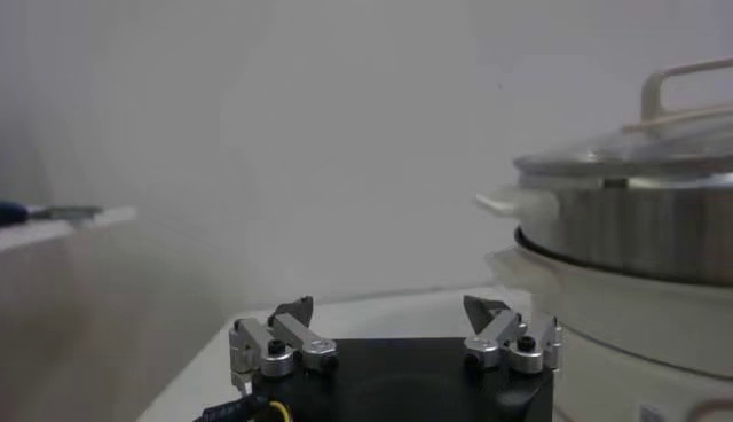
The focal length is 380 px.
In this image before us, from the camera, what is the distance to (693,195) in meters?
0.200

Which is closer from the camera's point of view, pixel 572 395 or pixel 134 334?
pixel 572 395

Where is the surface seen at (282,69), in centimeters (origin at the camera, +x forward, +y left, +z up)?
(60.2, 14.1, 23.3)

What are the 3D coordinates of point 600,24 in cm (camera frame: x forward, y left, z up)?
(57.2, -35.4, 29.1)

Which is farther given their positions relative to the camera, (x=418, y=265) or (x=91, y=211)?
(x=418, y=265)

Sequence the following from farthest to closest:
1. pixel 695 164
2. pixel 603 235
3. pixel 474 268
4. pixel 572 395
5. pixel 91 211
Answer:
pixel 474 268 → pixel 91 211 → pixel 572 395 → pixel 603 235 → pixel 695 164

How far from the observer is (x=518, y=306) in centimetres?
54.3

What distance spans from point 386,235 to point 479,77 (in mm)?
294

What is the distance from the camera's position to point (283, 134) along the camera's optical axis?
0.619 metres

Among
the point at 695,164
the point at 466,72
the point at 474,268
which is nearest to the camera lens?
the point at 695,164

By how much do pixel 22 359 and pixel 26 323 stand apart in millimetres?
74

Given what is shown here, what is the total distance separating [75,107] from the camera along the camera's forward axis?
2.047 feet

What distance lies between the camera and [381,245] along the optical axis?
643mm

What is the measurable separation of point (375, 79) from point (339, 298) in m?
0.371

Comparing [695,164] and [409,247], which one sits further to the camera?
[409,247]

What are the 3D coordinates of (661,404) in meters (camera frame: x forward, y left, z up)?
(0.232, -0.182, -0.118)

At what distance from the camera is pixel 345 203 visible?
63.4cm

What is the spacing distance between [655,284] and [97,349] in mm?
855

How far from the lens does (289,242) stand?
2.126 ft

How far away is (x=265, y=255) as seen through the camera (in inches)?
25.73

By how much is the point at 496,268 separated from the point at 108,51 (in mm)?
683

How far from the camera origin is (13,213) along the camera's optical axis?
0.432 meters

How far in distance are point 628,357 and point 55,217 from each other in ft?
1.934
